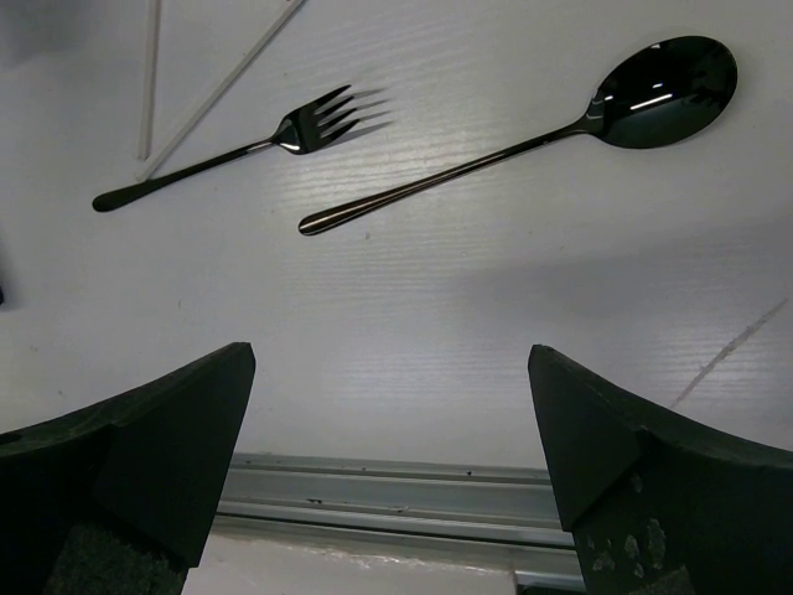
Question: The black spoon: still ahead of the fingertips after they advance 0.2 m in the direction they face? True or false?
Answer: false

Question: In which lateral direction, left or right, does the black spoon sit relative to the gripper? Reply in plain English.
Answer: Horizontally, the black spoon is offset from the gripper to the right.

